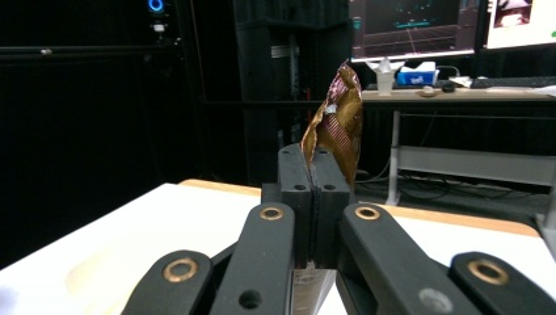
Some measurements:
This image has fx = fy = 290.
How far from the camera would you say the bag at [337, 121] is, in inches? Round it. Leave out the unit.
5
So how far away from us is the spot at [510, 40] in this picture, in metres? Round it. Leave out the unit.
1.29
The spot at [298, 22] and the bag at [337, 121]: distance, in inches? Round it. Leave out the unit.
77
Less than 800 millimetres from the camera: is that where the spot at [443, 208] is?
no
